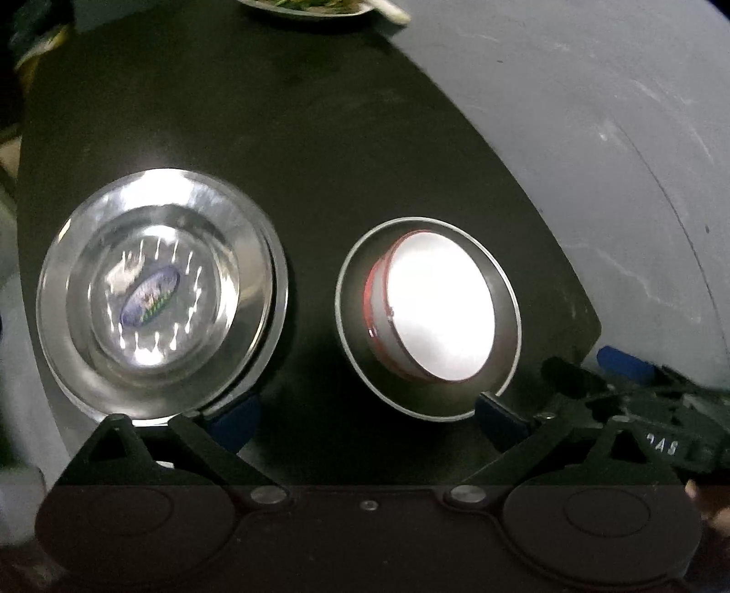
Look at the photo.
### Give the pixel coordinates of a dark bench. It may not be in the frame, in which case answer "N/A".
(292, 151)

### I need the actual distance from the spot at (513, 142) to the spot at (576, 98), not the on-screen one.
Around 10.1cm.

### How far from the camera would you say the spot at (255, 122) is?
Around 26.2cm.

